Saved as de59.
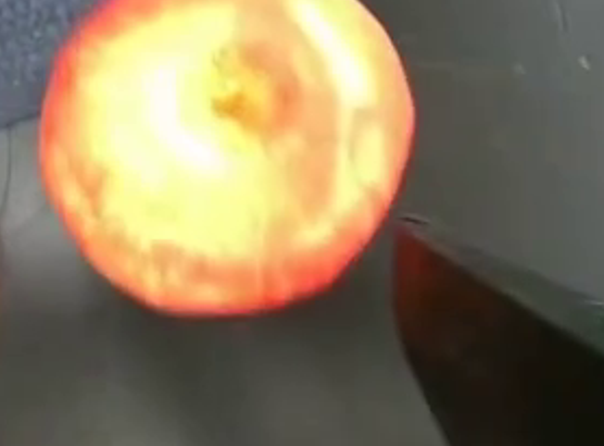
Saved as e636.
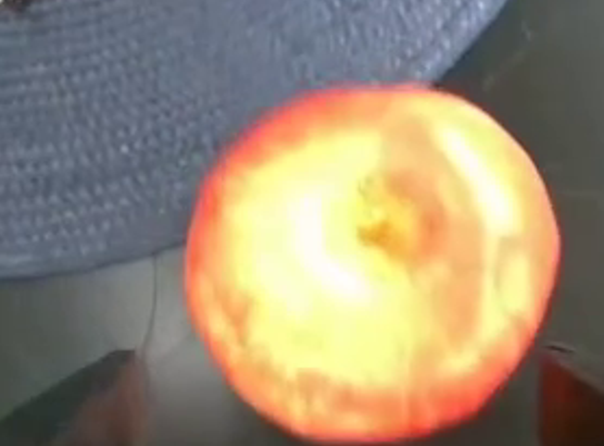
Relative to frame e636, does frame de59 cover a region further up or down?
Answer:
down
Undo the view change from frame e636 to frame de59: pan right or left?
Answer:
left
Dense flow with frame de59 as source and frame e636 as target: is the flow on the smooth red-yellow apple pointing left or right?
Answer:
right
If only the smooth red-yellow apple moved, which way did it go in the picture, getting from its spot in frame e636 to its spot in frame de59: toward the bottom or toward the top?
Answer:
toward the top
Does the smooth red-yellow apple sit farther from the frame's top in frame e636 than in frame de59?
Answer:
yes
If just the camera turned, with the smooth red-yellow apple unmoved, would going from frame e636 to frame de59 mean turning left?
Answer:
no
